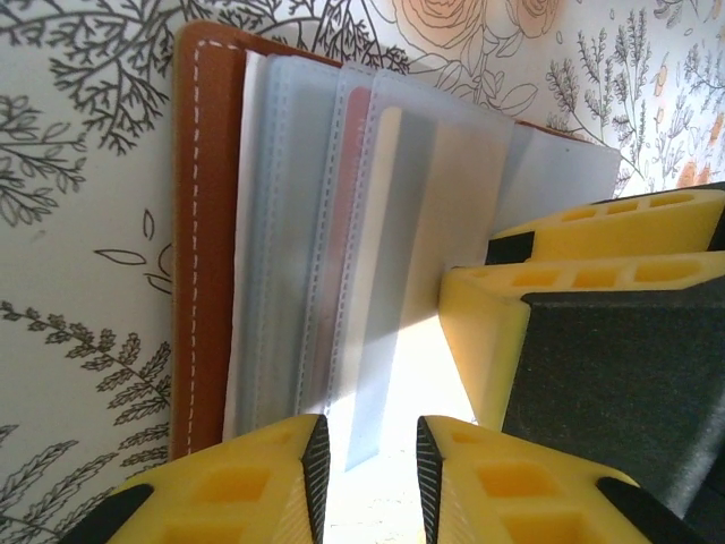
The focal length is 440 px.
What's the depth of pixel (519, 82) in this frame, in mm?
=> It's roughly 133 millimetres from the lens.
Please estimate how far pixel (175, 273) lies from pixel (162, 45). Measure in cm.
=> Approximately 3.7 centimetres.
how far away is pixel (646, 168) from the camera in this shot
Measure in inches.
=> I'd estimate 8.9 inches.
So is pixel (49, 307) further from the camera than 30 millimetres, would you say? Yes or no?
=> Yes.
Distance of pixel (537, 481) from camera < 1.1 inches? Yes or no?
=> No.
